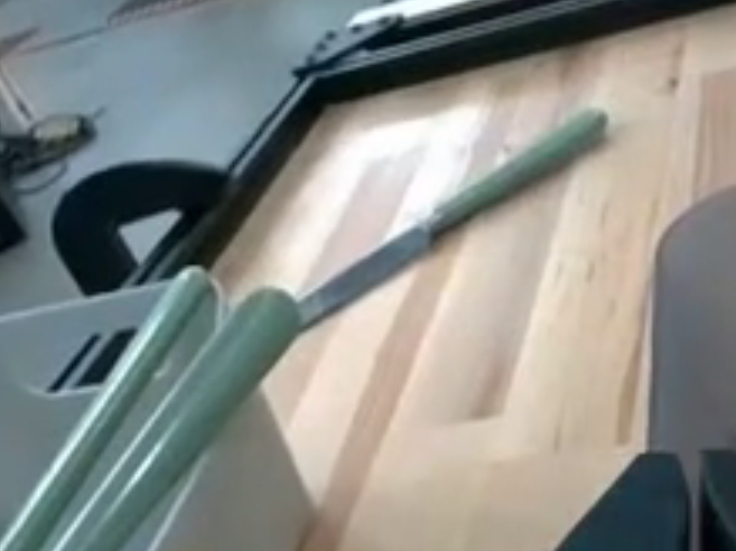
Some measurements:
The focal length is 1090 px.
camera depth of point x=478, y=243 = 47.0 centimeters
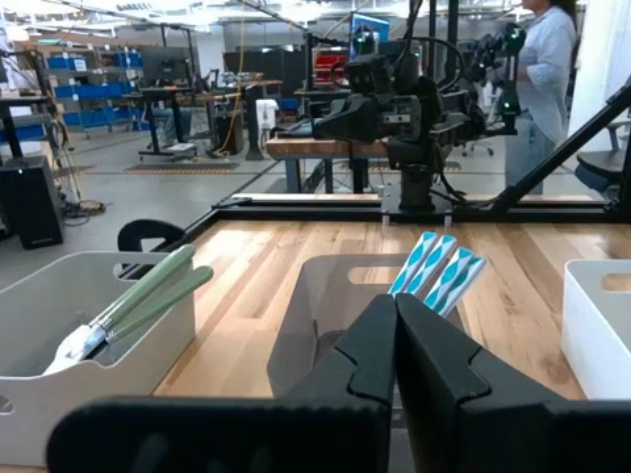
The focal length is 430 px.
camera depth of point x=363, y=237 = 68.0 centimeters
